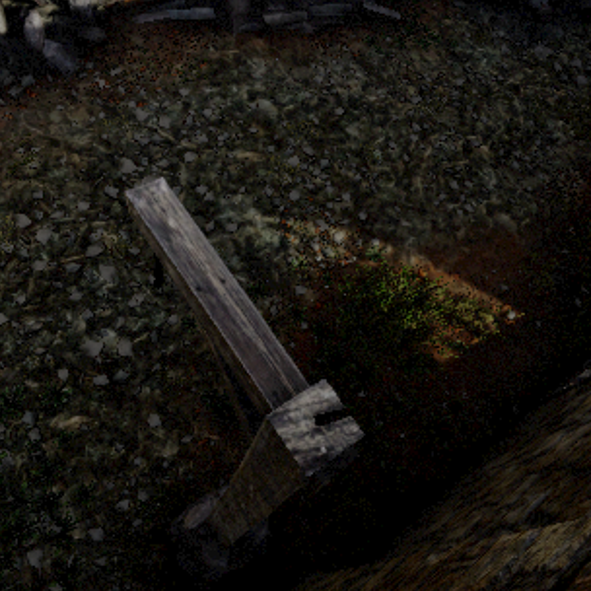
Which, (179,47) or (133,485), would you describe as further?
(179,47)

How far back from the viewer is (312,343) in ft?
25.6

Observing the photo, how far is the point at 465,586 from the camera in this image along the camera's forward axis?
7.12 feet

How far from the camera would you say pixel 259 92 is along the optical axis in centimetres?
904

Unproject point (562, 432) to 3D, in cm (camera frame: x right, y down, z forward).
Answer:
(224, 111, 517)

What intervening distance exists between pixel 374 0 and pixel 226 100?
131 inches

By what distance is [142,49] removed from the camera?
905cm

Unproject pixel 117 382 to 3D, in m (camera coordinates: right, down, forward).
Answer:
(-1.90, 0.88, 7.32)

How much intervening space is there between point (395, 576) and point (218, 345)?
1.42 m

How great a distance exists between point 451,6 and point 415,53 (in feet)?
4.88

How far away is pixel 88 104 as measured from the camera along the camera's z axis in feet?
28.2

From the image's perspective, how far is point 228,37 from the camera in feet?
30.6

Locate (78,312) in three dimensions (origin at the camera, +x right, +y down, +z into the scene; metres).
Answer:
(-2.44, 0.12, 7.58)

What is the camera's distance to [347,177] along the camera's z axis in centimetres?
870

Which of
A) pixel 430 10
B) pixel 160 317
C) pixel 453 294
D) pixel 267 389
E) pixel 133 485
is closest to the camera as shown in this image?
pixel 267 389

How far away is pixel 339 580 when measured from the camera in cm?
449

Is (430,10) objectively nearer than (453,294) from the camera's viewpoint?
No

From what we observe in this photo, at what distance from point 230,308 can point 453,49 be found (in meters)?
8.78

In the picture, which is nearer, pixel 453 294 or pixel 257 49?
pixel 453 294

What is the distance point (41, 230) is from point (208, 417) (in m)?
3.02

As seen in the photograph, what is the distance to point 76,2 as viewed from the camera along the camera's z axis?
886 cm

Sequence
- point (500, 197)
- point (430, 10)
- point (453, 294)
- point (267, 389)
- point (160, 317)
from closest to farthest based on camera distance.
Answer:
point (267, 389)
point (160, 317)
point (453, 294)
point (500, 197)
point (430, 10)

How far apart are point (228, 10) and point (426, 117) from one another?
3.48 m
